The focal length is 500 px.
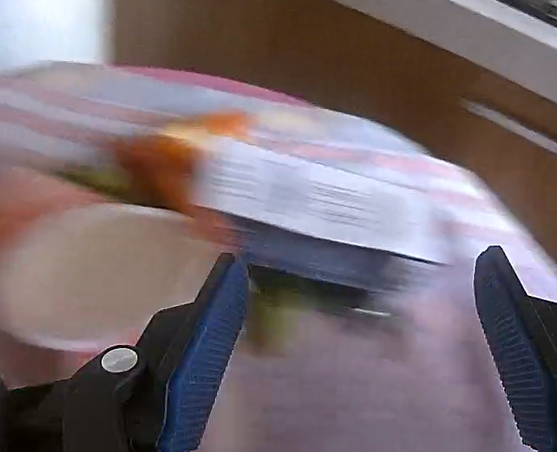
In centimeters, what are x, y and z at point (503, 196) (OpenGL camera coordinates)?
(24.8, 2.8, -51.5)

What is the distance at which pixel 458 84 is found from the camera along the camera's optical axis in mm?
479

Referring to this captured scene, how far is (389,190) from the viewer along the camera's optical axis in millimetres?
288

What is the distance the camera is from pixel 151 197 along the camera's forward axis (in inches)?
11.26

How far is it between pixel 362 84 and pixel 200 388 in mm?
510

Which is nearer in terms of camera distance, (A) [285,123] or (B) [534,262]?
(B) [534,262]

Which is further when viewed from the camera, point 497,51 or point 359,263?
point 497,51

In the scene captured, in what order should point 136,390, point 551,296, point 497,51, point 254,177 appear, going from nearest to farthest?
point 136,390 → point 254,177 → point 551,296 → point 497,51

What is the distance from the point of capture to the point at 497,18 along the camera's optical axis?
0.419 meters

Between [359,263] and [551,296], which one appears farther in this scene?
[551,296]

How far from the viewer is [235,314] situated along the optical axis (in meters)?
0.118

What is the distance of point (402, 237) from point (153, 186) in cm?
14.5

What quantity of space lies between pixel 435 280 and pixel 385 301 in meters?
0.042

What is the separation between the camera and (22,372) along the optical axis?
0.219 metres

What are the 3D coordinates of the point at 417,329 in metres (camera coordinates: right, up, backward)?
(0.080, -0.064, -0.287)

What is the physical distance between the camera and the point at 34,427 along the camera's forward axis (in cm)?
7.5

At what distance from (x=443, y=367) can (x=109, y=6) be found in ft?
2.542

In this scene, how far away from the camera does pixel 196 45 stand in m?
0.685

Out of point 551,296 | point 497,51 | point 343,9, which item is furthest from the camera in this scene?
point 343,9

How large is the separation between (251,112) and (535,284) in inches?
10.32

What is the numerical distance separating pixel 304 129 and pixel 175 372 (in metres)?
0.337

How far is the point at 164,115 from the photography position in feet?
1.241

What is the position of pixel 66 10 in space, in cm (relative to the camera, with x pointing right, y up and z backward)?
(-35.6, 32.5, -70.4)
